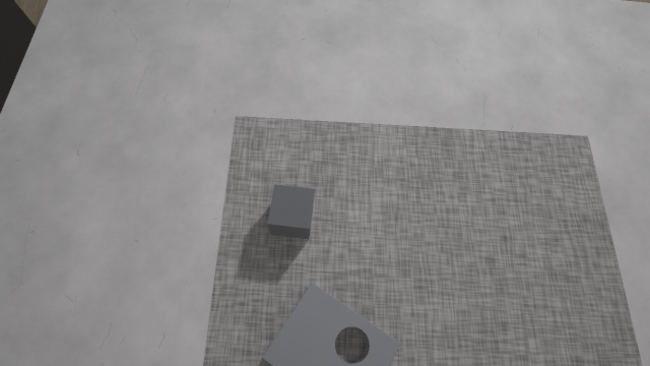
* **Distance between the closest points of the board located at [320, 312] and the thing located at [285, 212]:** 4 cm
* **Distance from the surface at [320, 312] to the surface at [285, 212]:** 8 cm
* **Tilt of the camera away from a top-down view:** 22 degrees
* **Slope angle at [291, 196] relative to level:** 0 degrees
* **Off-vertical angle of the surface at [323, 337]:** 90 degrees
